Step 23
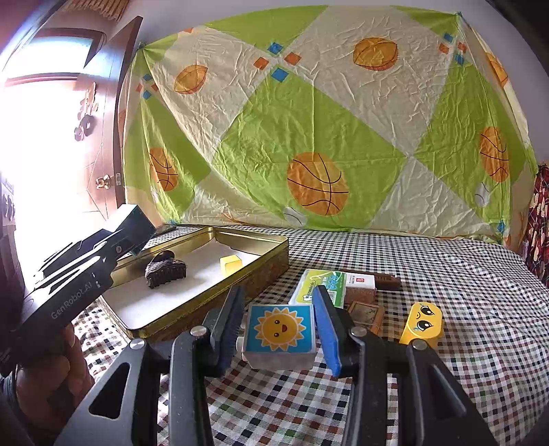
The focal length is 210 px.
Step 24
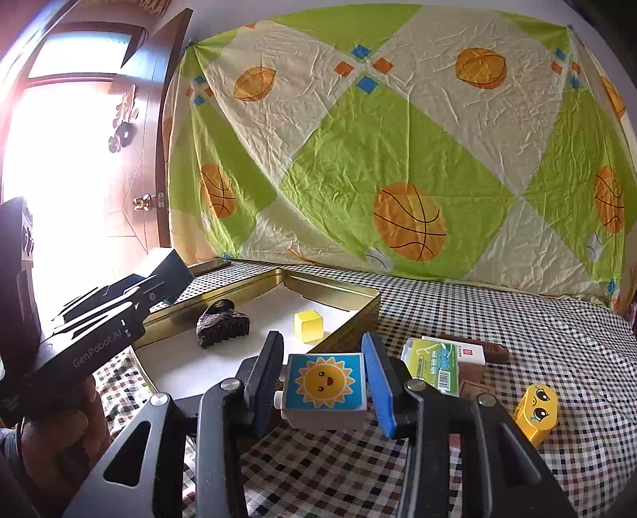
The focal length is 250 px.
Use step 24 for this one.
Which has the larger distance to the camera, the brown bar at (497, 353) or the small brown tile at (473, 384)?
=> The brown bar
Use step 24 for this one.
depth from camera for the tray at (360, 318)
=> 10.7 inches
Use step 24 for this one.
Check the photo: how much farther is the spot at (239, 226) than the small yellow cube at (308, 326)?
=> 13.7 inches
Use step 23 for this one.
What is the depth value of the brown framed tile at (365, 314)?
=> 7.9 inches
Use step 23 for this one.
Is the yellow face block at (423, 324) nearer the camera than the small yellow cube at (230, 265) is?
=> Yes
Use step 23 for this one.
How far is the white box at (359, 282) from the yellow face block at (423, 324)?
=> 4.3 inches
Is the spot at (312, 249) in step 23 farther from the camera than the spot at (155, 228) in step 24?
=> No
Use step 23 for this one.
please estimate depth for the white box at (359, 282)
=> 9.9 inches
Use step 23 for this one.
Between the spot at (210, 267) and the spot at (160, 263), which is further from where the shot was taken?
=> The spot at (210, 267)
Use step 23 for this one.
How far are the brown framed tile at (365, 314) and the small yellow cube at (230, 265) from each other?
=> 7.9 inches
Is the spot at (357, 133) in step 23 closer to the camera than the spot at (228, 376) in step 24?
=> No
